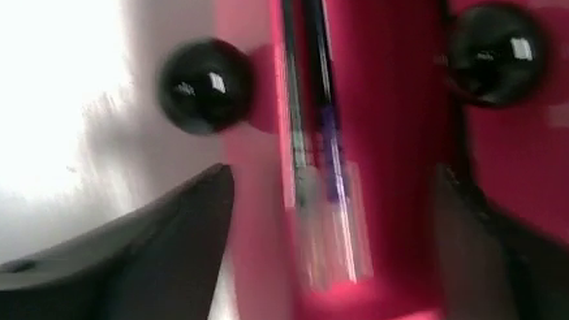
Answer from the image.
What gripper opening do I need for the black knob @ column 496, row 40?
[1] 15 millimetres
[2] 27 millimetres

2

